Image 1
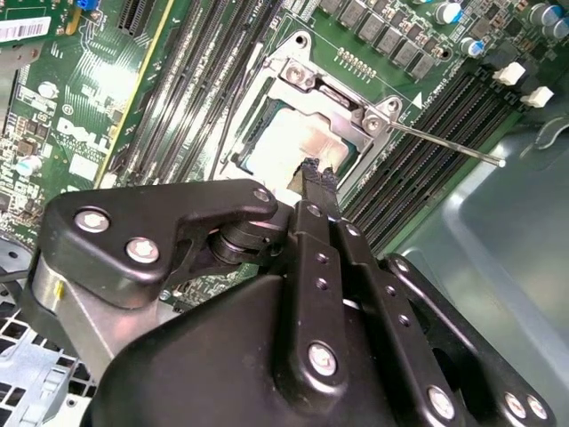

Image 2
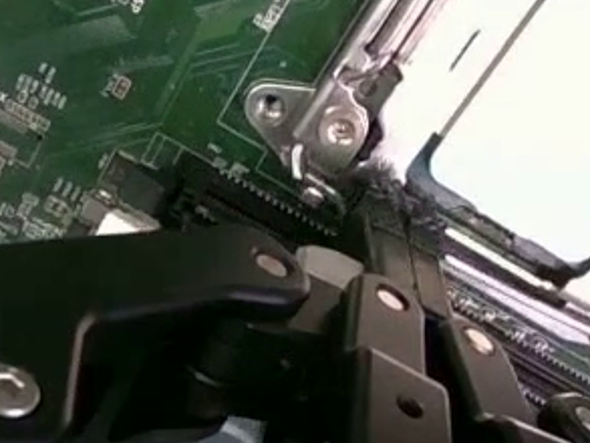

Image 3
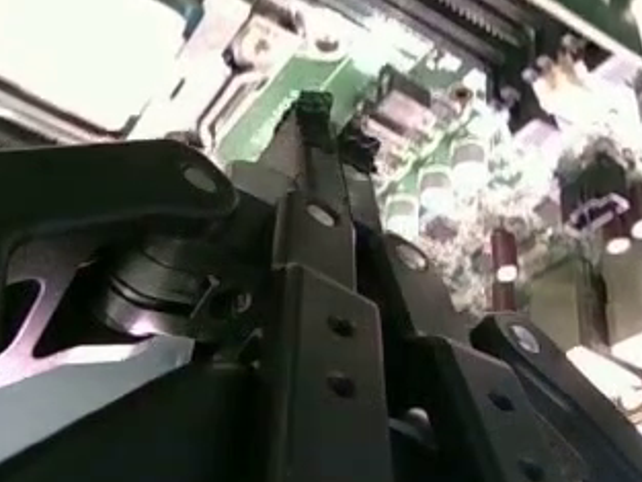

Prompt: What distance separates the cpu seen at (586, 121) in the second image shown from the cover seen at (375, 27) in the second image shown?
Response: 0.041 meters

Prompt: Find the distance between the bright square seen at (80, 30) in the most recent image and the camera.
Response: 0.168 meters

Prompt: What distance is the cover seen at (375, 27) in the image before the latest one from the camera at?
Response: 0.139 meters

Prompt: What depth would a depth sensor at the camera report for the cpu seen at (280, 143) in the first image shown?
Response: 0.179 meters

